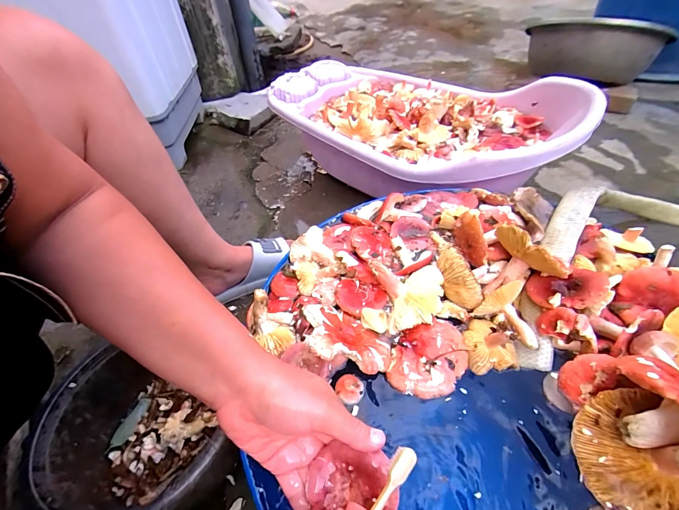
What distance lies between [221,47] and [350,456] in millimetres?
1443

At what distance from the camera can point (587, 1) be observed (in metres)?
1.989

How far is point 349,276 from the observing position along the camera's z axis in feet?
1.505

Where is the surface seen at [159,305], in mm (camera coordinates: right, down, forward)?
(-145, 41, 261)

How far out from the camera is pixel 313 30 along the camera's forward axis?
2.209m

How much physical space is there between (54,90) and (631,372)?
25.48 inches

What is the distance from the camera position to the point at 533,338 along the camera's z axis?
0.368m

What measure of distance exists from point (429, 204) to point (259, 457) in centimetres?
43.3

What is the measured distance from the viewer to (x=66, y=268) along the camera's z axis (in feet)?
0.848

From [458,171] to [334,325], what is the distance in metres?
0.389

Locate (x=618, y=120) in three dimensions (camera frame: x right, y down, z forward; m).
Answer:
(0.926, -0.447, 1.075)

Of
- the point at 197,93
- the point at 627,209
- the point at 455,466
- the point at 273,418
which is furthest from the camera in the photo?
the point at 197,93

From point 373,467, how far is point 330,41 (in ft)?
7.524

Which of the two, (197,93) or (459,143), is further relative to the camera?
(197,93)

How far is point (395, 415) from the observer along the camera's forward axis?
333mm

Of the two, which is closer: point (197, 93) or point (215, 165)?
point (215, 165)

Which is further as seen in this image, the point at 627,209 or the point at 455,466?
the point at 627,209

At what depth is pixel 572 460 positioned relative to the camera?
0.298 meters

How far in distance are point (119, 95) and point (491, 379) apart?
56.6 centimetres

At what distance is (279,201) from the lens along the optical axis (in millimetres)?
925

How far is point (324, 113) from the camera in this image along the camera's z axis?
87.8 centimetres

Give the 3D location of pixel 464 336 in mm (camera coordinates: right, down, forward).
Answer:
(148, 96, 382)

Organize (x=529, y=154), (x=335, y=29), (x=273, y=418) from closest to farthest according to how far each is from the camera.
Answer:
(x=273, y=418)
(x=529, y=154)
(x=335, y=29)
